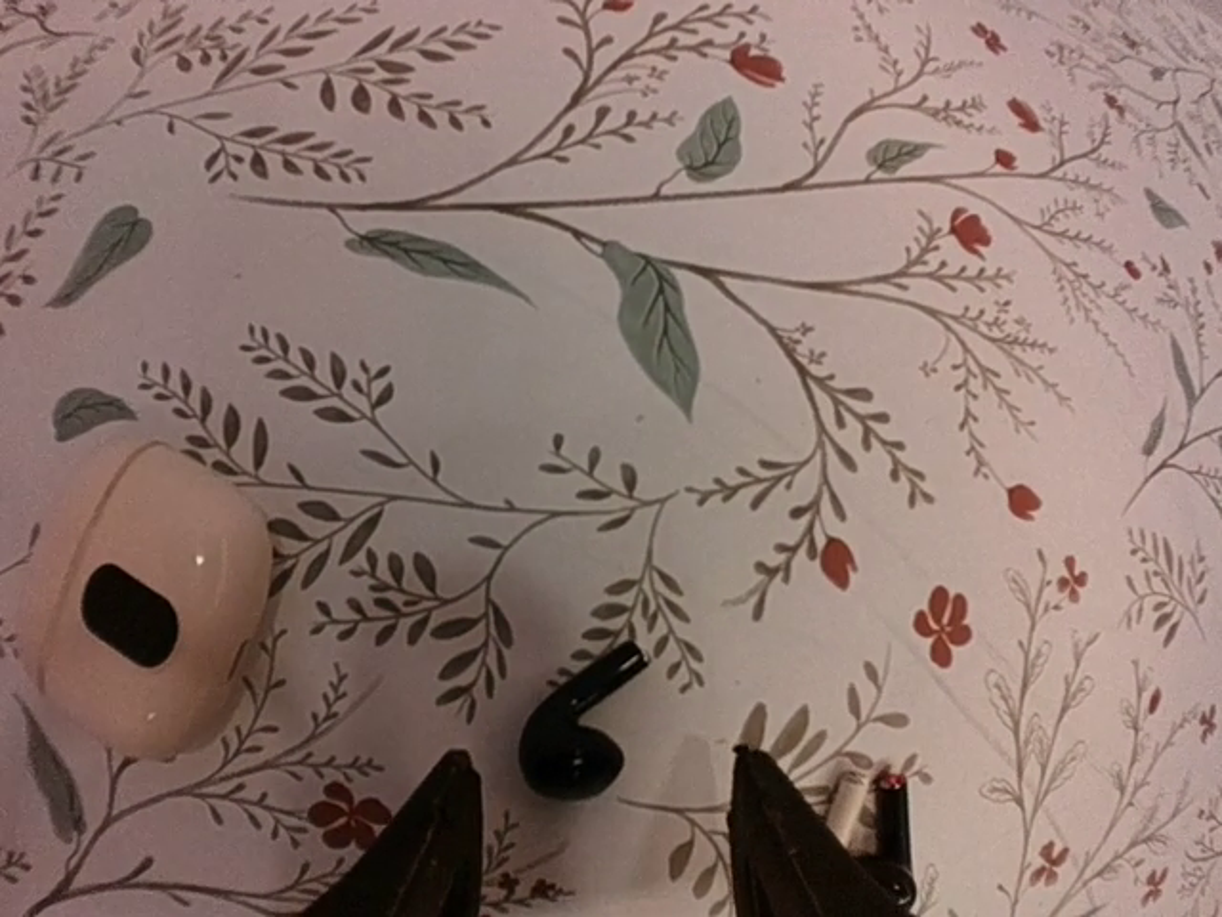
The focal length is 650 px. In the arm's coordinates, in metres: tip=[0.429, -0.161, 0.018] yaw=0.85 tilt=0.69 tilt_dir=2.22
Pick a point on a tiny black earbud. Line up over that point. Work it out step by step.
Tiny black earbud: at (569, 759)
Going straight down, the gripper lands at: (599, 766)
Error right in the image: about -0.005 m
Error up in the image: about 0.001 m
Image right, in the arm's axes = (cos(yaw), sin(yaw)) = (cos(0.85), sin(0.85)) = (0.660, 0.751)
Image up, in the arm's axes = (-sin(yaw), cos(yaw)) = (-0.751, 0.660)
Move = error right * image right + error up * image up = -0.005 * (0.660, 0.751) + 0.001 * (-0.751, 0.660) = (-0.004, -0.003) m
Target = tip + move = (0.429, -0.161) + (-0.004, -0.003) = (0.425, -0.164) m
Length of the move = sqrt((-0.004)^2 + (-0.003)^2) = 0.005 m
Already lined up (within 0.02 m)? 0.005 < 0.02, so yes
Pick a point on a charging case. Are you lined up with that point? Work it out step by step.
Charging case: at (149, 564)
Going straight down, the gripper lands at: (599, 766)
Error right in the image: about -0.074 m
Error up in the image: about 0.031 m
Image right, in the arm's axes = (cos(yaw), sin(yaw)) = (cos(0.85), sin(0.85)) = (0.660, 0.751)
Image up, in the arm's axes = (-sin(yaw), cos(yaw)) = (-0.751, 0.660)
Move = error right * image right + error up * image up = -0.074 * (0.660, 0.751) + 0.031 * (-0.751, 0.660) = (-0.072, -0.035) m
Target = tip + move = (0.429, -0.161) + (-0.072, -0.035) = (0.357, -0.196) m
Length of the move = sqrt((-0.072)^2 + (-0.035)^2) = 0.080 m
Lined up (within 0.02 m)? 0.080 >= 0.02, so no
